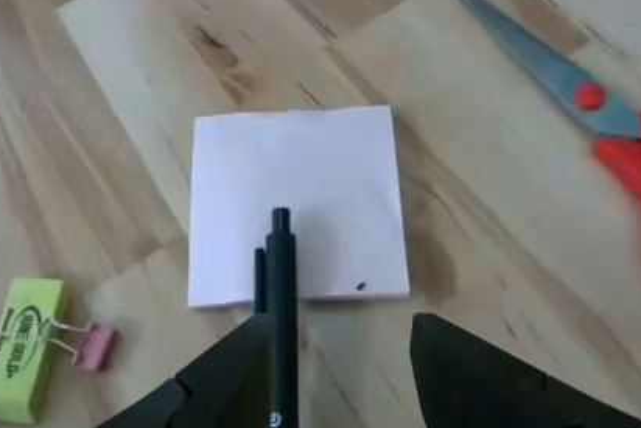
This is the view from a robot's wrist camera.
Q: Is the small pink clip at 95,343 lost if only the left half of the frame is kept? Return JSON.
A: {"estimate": "no"}
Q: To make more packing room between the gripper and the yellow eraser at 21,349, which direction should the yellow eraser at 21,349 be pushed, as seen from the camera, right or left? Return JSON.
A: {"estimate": "left"}
